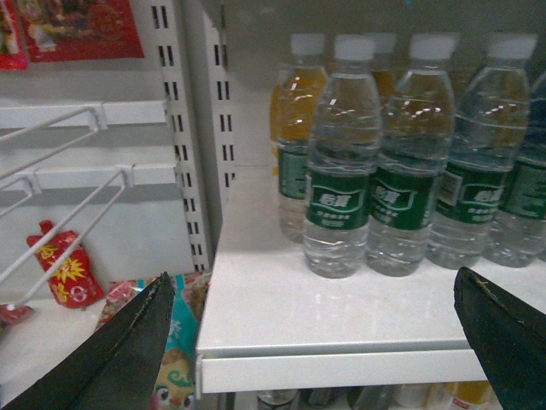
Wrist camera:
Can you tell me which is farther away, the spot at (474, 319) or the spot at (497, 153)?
the spot at (497, 153)
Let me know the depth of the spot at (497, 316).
8.4 cm
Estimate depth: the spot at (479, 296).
9.0 cm
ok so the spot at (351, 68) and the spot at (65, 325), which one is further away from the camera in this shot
the spot at (65, 325)
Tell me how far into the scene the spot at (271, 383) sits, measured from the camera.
28.5 cm
